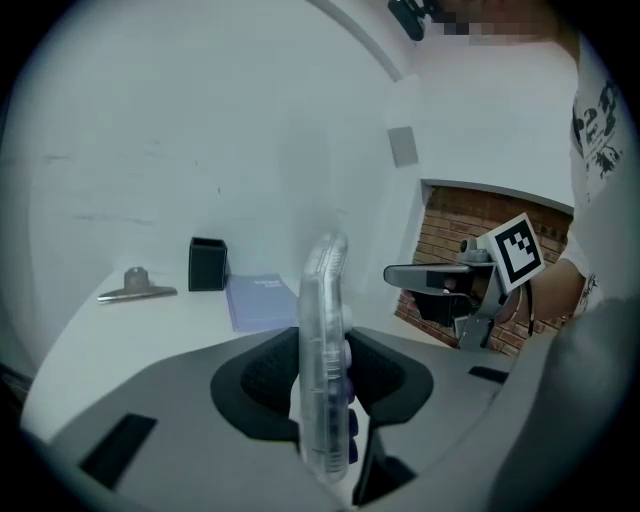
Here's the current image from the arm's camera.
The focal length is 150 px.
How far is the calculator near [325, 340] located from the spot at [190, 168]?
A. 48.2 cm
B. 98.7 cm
A. 48.2 cm
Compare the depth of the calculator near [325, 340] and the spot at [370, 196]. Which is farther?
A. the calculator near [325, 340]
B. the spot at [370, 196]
B. the spot at [370, 196]
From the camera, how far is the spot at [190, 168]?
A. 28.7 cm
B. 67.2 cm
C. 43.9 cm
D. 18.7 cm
A. 28.7 cm
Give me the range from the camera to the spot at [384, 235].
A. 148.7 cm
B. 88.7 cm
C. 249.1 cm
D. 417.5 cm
B. 88.7 cm
